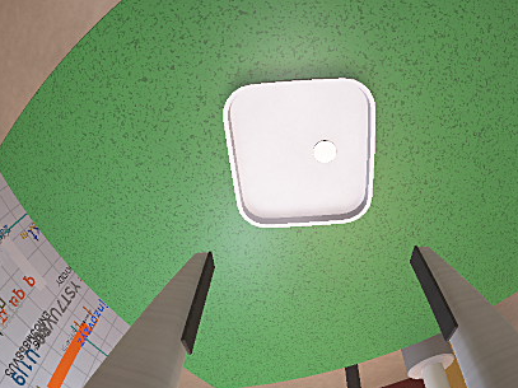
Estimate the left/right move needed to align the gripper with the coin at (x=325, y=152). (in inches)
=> Seen from the wrist camera, the coin at (x=325, y=152) is offset from the fingertips by 0.9 inches right.
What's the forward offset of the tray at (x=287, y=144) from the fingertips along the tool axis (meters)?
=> Depth-wise, along the approach, the tray at (x=287, y=144) lies in front of the fingers by 0.146 meters.
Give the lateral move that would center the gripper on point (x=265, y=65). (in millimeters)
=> With respect to the gripper tips, the lateral displacement of point (x=265, y=65) is 27 millimeters left.
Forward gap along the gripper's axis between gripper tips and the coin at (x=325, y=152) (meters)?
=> Depth-wise, along the approach, the coin at (x=325, y=152) lies in front of the fingers by 0.143 meters.
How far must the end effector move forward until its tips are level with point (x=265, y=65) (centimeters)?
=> Along the tool axis, point (x=265, y=65) sits beyond the tool tip by 14.9 centimeters.
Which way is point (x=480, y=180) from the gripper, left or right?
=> From the hand's current position, point (x=480, y=180) is to the right.
